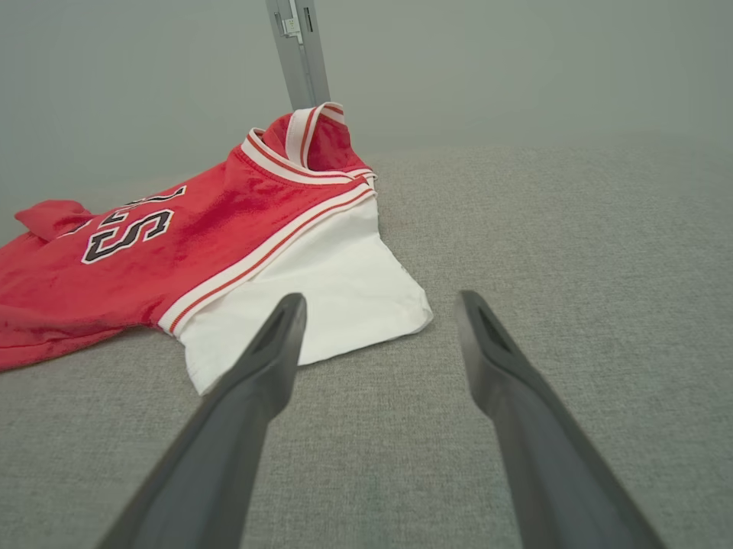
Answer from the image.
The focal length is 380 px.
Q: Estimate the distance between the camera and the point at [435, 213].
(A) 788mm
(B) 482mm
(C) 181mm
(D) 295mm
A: D
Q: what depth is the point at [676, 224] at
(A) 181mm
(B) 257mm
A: B
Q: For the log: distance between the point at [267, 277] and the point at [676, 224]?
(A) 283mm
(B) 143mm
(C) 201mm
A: A
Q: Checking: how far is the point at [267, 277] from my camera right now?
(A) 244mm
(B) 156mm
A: A
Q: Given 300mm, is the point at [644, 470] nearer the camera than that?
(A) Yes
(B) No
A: A
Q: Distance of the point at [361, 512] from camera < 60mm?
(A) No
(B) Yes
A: A
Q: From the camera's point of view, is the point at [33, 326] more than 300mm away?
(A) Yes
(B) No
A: B
